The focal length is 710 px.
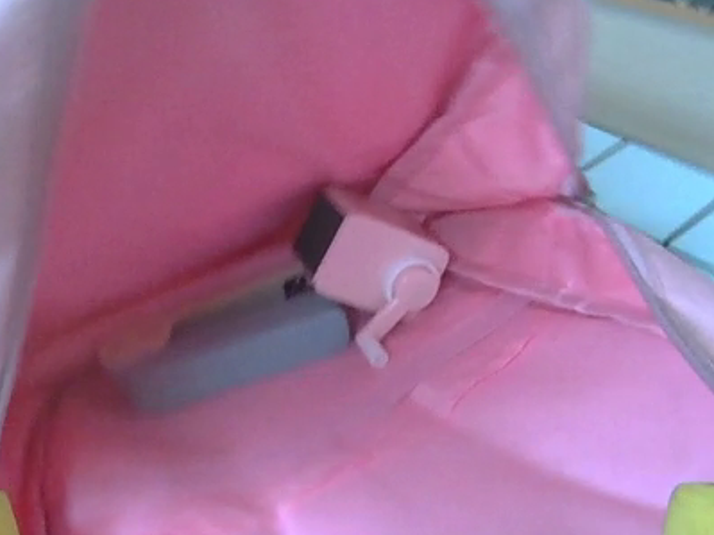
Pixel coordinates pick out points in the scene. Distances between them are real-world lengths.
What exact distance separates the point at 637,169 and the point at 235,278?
35.9 centimetres

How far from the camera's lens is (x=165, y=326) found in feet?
1.324

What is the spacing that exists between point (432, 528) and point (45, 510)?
0.595 feet

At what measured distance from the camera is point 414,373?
38.1 centimetres

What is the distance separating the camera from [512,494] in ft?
1.039

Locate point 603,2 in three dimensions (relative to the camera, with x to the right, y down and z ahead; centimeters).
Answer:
(20.9, -22.5, 60.6)

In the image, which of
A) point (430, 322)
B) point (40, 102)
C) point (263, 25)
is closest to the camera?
point (40, 102)

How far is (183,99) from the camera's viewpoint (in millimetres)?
301

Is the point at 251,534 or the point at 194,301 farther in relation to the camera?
the point at 194,301

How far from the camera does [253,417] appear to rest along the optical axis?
0.372 metres

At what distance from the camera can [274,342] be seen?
393mm

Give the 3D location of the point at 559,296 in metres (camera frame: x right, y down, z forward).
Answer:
(0.110, 0.016, 0.390)

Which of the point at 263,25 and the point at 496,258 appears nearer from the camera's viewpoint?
the point at 263,25

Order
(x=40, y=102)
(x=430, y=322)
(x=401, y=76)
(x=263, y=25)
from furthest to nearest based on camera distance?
(x=430, y=322), (x=401, y=76), (x=263, y=25), (x=40, y=102)

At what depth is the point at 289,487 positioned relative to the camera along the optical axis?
1.088 feet

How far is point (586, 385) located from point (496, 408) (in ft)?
0.150

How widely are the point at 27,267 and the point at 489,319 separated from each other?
265mm

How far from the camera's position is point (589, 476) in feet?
1.044

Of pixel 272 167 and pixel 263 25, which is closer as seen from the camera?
pixel 263 25

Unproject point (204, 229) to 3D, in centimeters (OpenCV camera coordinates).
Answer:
(-8.3, -2.0, 38.0)

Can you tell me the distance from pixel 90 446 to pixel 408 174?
0.741 feet

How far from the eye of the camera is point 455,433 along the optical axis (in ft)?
1.142

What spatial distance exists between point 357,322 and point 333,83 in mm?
144
